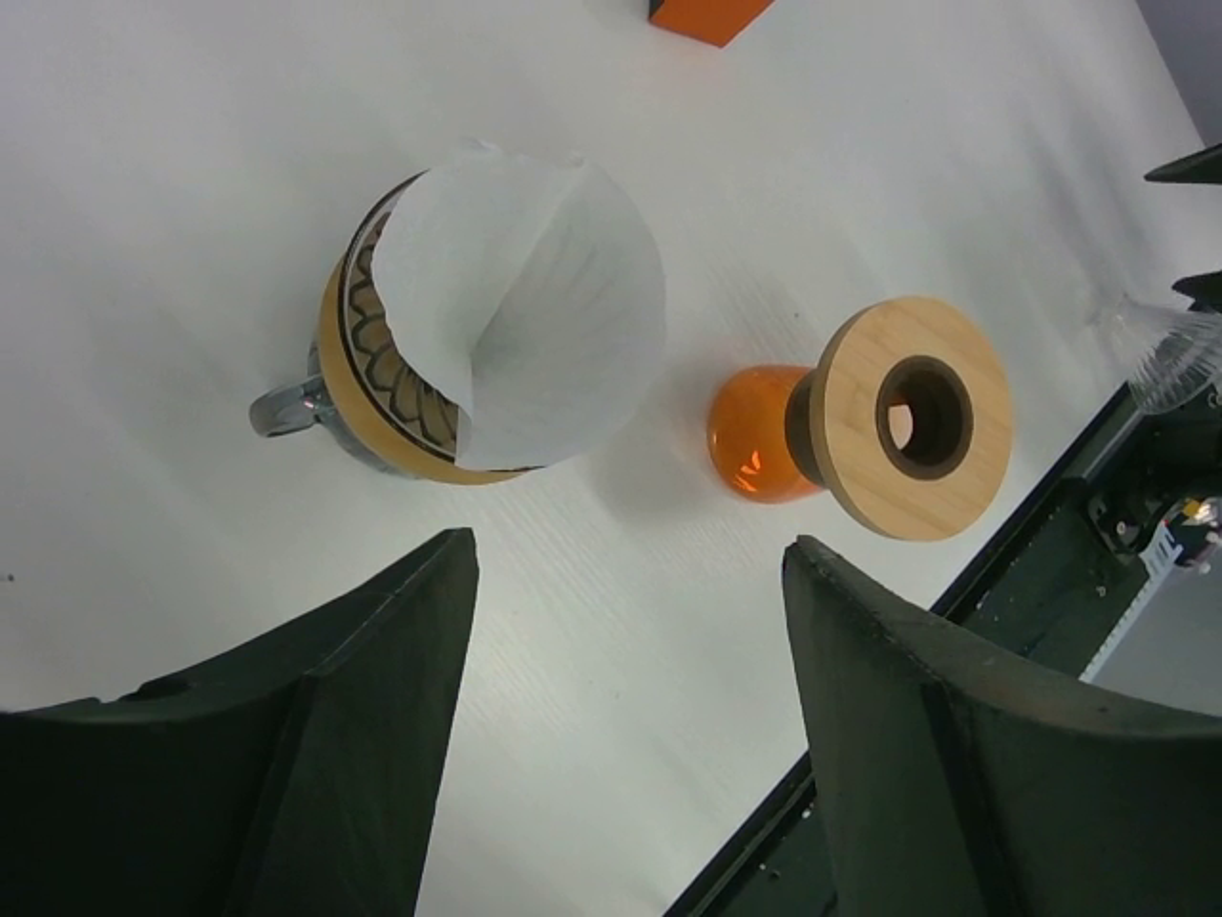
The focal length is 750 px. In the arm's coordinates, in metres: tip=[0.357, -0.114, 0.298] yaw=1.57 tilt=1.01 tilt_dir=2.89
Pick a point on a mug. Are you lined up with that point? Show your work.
Mug: pixel (388, 419)
Spot straight below the gripper: (446, 538)
Error right in the image: about -0.040 m
Error up in the image: about 0.041 m
Image right, in the arm's axes = (cos(yaw), sin(yaw)) = (cos(1.57), sin(1.57)) = (0.001, 1.000)
Image up, in the arm's axes = (-sin(yaw), cos(yaw)) = (-1.000, 0.001)
Move = error right * image right + error up * image up = -0.040 * (0.001, 1.000) + 0.041 * (-1.000, 0.001) = (-0.041, -0.040) m
New position = tip + move = (0.357, -0.114) + (-0.041, -0.040) = (0.316, -0.154) m
Distance to move = sqrt((-0.041)^2 + (-0.040)^2) = 0.057 m
Lined up (within 0.02 m)? 0.057 >= 0.02, so no
